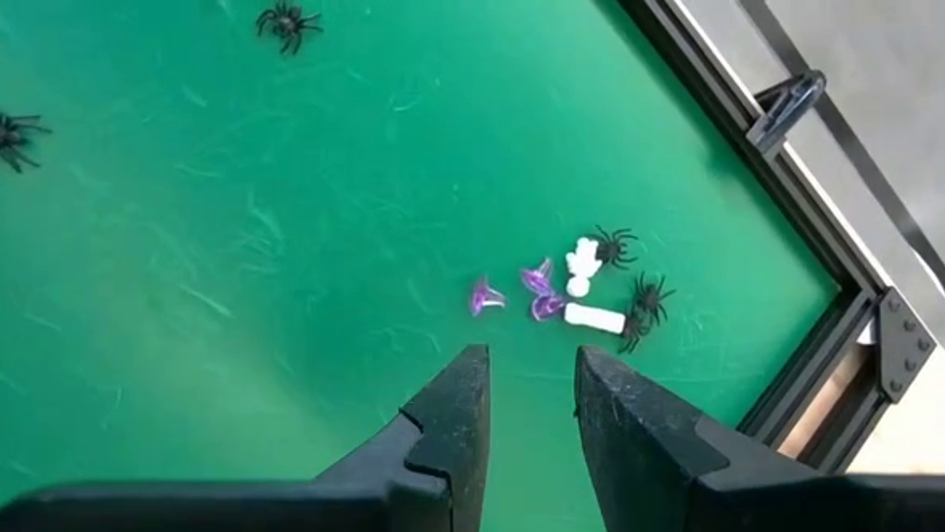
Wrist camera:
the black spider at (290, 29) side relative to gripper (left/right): left
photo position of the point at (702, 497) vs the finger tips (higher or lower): lower
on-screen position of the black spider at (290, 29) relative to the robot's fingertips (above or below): above
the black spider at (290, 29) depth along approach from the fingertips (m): 0.22
